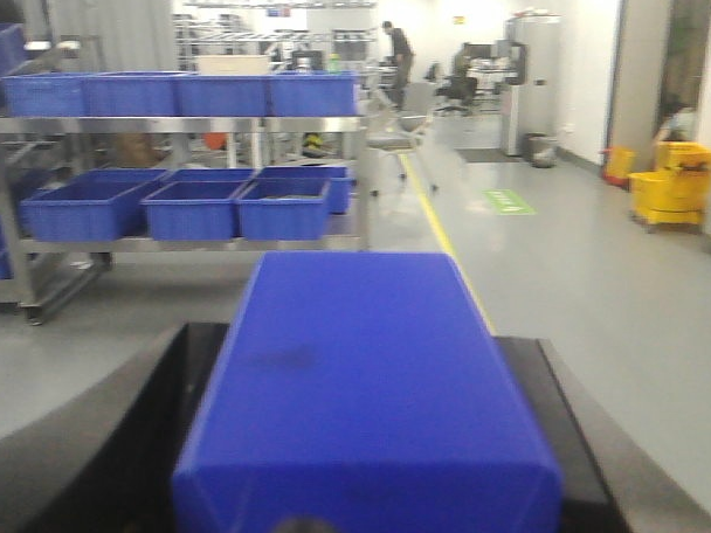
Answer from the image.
1. Is the distance from the camera to the spot at pixel <85, 271> greater than the distance to the spot at pixel <400, 293>? Reply YES or NO.
YES
2. Next, the distance between the spot at pixel <14, 96> and the spot at pixel <75, 95>. I need it in cm.
22 cm
3. How far does the spot at pixel <338, 207> sit from the spot at pixel <85, 271> in cm?
127 cm
4. What distance is there between the spot at pixel <400, 293> and the spot at pixel <202, 434> in cm?
4 cm
5. How far is the spot at pixel <75, 95> from me, looking through this camera in cm?
214 cm
6. Is the spot at pixel <202, 434> further away from the camera than the spot at pixel <14, 96>? Reply YES or NO.
NO
7. Assess if the spot at pixel <338, 207> is at a larger distance from the camera than the spot at pixel <19, 503>. Reply YES or NO.
YES
